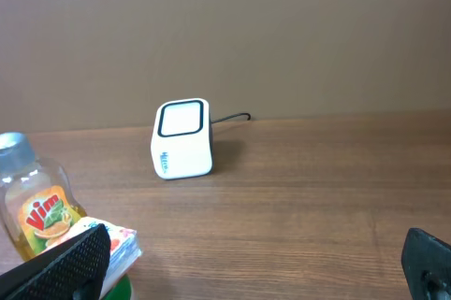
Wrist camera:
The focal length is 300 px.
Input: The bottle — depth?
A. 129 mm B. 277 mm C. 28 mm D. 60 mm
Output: B. 277 mm
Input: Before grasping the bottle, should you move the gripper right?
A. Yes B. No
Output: B. No
